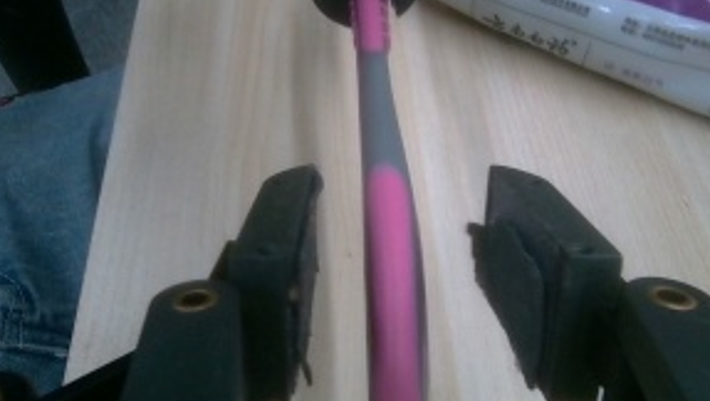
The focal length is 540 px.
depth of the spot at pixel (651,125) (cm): 18.0
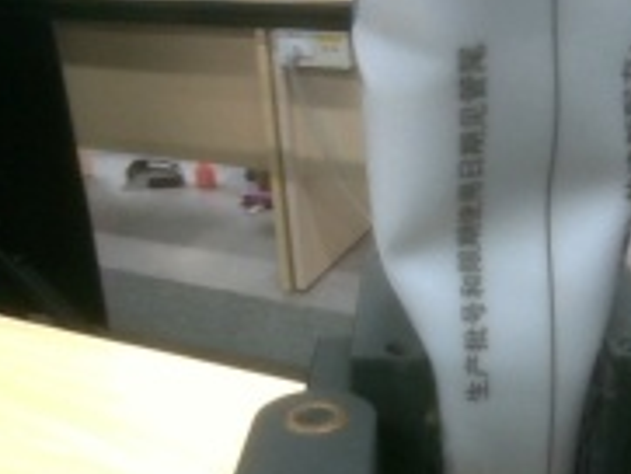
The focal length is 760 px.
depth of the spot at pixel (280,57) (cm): 168.5
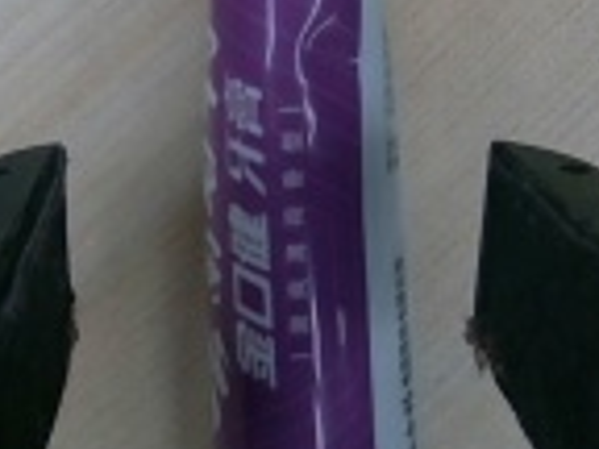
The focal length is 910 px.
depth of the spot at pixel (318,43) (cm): 10.2
